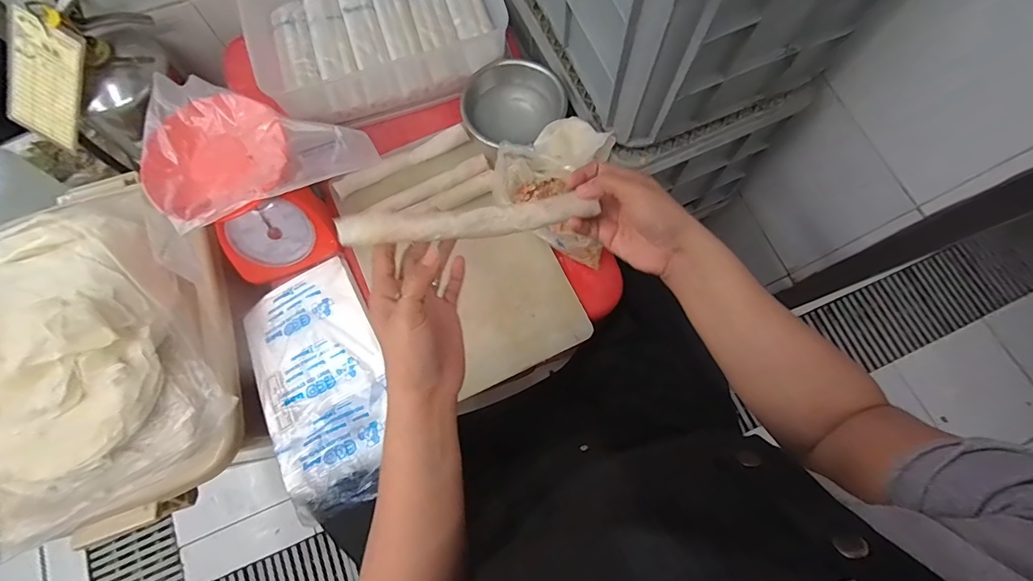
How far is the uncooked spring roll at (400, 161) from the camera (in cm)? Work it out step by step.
Edge pixels: (336, 192), (465, 131)
True size: about 22.1 cm
Apparent size = sqrt((465 - 336)^2 + (192 - 131)^2) = 143 px
Focal length: about 440 px
Depth = focal length * true size / apparent size = 440 * 22.1 / 143 = 68.0 cm
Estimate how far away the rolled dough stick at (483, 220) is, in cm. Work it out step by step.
Edge pixels: (336, 234), (600, 208)
True size: about 24.4 cm
Apparent size = sqrt((600 - 336)^2 + (234 - 208)^2) = 265 px
Depth = focal length * true size / apparent size = 440 * 24.4 / 265 = 40.5 cm
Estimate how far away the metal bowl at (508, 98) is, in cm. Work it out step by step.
Edge pixels: (460, 103), (568, 103)
True size: about 16.6 cm
Apparent size = 568 - 460 = 108 px
Depth = focal length * true size / apparent size = 440 * 16.6 / 108 = 67.6 cm
